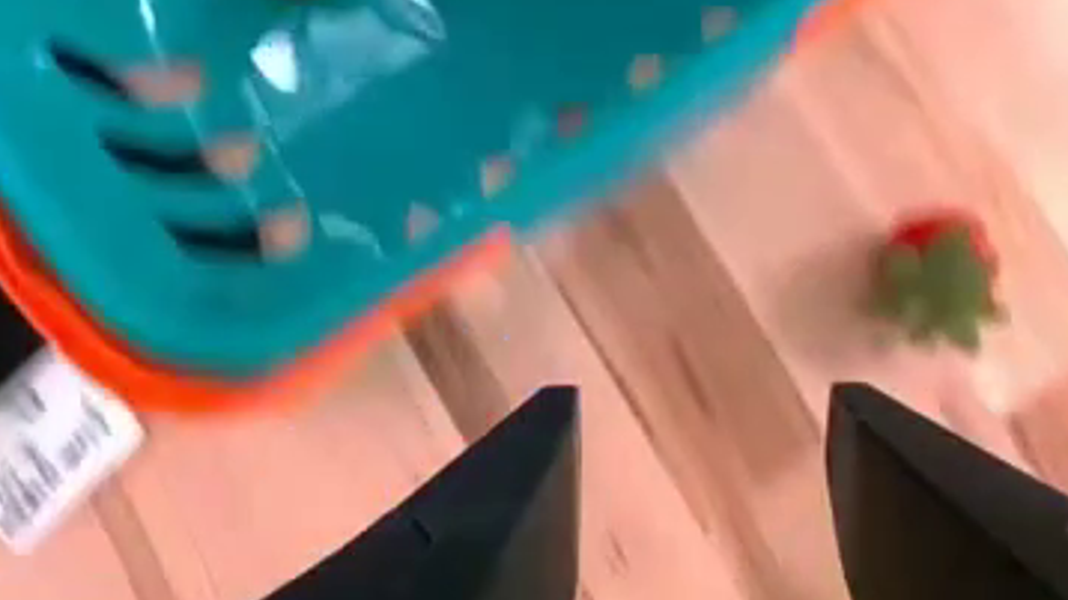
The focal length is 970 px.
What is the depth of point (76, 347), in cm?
18.8
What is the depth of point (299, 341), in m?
0.178
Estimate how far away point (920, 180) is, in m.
0.280
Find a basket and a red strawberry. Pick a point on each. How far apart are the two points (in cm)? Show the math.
Basket: at (231, 153), depth ≈ 27.5 cm
Red strawberry: at (935, 297), depth ≈ 24.8 cm
Offset across the image ≈ 19.5 cm
Depth offset = 27.5 - 24.8 = 2.7 cm
Straight-line distance = √(offset across the image² + depth offset²) = √(19.5² + 2.7²) = 19.7 cm
